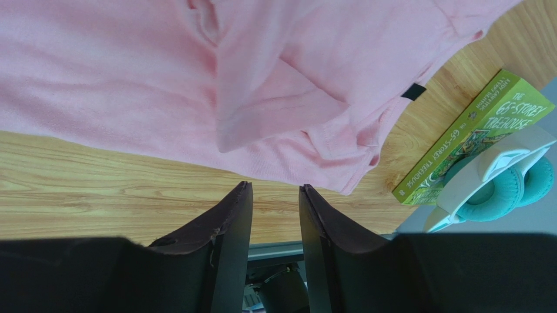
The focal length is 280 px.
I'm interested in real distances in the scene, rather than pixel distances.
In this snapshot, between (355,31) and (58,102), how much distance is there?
0.588ft

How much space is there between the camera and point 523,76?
1.124 feet

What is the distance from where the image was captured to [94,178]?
0.180m

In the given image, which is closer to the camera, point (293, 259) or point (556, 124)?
point (293, 259)

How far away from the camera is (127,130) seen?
6.56 inches

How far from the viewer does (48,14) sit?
0.118 metres

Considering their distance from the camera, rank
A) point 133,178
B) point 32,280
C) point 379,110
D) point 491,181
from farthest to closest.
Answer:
1. point 491,181
2. point 379,110
3. point 133,178
4. point 32,280

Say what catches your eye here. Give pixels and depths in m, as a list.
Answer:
- green book (471, 130): 0.325 m
- teal headphones (516, 176): 0.315 m
- neck label (413, 92): 0.252 m

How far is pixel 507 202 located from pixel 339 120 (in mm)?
256

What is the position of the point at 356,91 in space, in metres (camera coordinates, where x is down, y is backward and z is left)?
(-0.050, -0.218, -0.063)

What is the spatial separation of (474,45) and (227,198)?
0.280m

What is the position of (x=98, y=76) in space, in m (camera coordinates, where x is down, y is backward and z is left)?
(-0.040, -0.142, 0.090)

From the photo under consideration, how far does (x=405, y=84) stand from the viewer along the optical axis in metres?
0.234

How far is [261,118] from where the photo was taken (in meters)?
0.179

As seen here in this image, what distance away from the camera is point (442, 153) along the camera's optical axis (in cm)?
34.8

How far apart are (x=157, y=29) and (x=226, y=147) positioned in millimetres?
72

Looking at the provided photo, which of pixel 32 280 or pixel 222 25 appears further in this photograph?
pixel 222 25

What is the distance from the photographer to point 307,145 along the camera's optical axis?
0.775 feet
